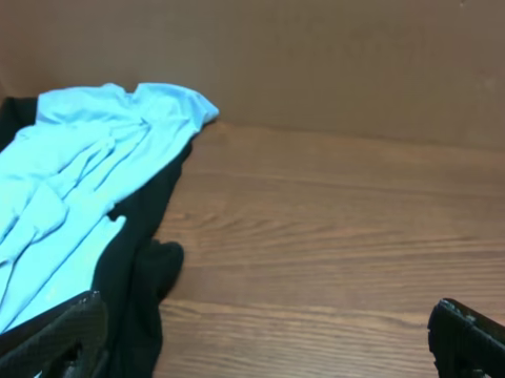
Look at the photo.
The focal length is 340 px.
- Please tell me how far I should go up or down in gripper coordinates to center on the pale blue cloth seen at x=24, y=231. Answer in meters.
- 0.100 meters down
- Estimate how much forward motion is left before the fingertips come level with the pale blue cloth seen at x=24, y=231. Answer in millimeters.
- around 192 millimeters
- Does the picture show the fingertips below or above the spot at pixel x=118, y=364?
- above
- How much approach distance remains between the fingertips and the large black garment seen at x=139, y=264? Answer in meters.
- around 0.174 meters
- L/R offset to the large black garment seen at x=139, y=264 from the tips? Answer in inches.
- 4.6 inches left
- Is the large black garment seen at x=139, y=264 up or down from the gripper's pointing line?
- down
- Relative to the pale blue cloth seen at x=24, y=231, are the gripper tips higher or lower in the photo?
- lower
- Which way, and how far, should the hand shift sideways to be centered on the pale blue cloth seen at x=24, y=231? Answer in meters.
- 0.227 meters left
